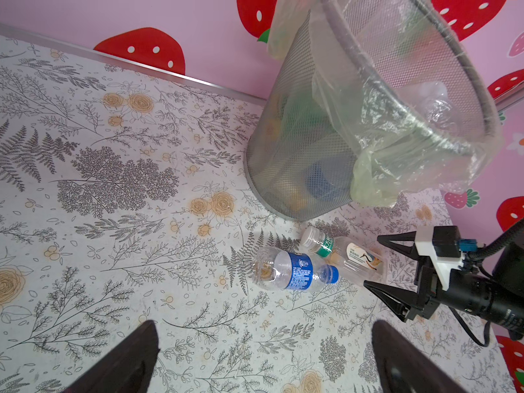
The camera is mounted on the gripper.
How far must the fingertips go to be at the bin at [301, 143] (centimeters)? Number only.
Answer:
22.8
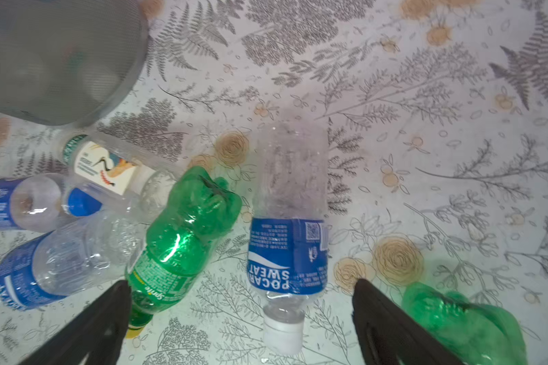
How far must the fingertips go to be at the blue-labelled white-capped bottle at [287, 247] (centimeters)? Number only.
Answer:
7.3
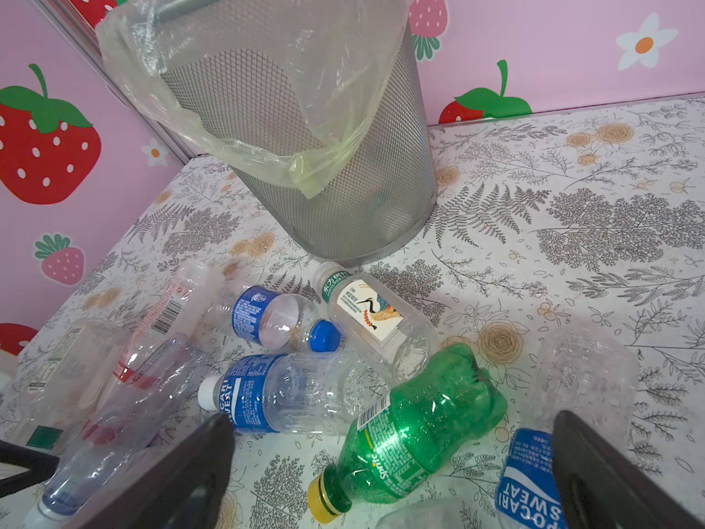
How far must the fingertips go to be at the green Sprite bottle at [412, 426] (centimeters)? Number only.
Answer:
14.5
